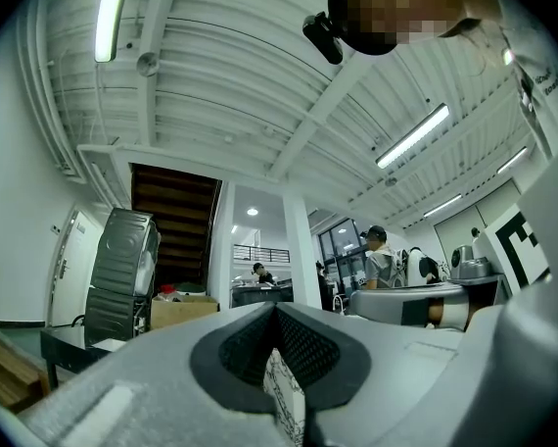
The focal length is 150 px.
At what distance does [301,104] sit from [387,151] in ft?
3.824

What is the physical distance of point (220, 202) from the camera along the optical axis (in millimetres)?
2325

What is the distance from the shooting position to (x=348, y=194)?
8.889 ft

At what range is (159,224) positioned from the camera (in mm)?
1927

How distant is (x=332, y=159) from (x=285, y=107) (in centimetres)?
98.2

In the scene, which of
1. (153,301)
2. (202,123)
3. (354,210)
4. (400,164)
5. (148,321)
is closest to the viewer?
(153,301)

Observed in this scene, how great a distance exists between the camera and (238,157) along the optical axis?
182.2cm

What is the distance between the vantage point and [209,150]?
1.645 m

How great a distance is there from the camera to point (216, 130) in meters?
1.458

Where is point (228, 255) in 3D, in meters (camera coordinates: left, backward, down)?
(0.523, -1.453, 0.329)

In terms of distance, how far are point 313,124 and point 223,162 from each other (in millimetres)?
1117

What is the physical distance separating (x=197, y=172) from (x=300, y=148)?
50.41 inches

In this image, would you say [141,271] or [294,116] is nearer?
[141,271]

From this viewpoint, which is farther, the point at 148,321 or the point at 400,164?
the point at 400,164

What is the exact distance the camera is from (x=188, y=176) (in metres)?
1.821

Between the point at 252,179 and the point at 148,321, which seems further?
the point at 252,179

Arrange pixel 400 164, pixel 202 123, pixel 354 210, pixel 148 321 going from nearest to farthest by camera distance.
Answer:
1. pixel 148 321
2. pixel 202 123
3. pixel 400 164
4. pixel 354 210

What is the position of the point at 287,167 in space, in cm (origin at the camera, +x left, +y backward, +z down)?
(-11.2, -187.4, -73.8)

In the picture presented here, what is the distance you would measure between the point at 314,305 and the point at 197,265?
226.5 centimetres

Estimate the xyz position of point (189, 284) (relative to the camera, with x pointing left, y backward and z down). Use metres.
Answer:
(1.199, -1.683, 0.816)

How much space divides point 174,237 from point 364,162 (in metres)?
3.285

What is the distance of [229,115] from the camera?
1.333 metres

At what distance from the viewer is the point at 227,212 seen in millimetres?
1679
